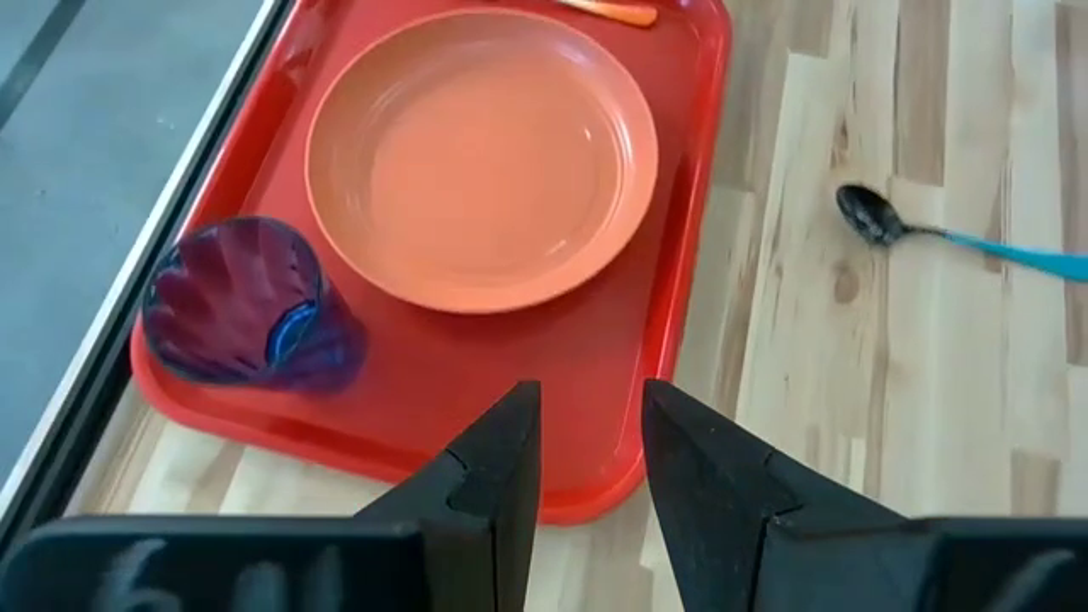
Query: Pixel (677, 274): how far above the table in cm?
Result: Its height is 1.9 centimeters.
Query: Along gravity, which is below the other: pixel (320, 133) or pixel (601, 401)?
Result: It's pixel (601, 401).
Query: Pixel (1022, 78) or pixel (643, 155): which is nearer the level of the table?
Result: It's pixel (1022, 78).
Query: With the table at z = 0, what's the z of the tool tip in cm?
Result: I'd estimate 26.3 centimeters.
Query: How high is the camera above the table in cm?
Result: The camera is at 37.3 centimeters.
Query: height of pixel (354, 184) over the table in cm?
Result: Its height is 1.7 centimeters.
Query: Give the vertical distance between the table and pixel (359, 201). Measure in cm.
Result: Its height is 1.6 centimeters.
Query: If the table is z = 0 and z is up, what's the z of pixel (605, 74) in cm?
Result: It's 3.3 centimeters up.
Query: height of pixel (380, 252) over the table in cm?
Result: It's 2.0 centimeters up.
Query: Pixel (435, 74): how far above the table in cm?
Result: It's 1.5 centimeters up.
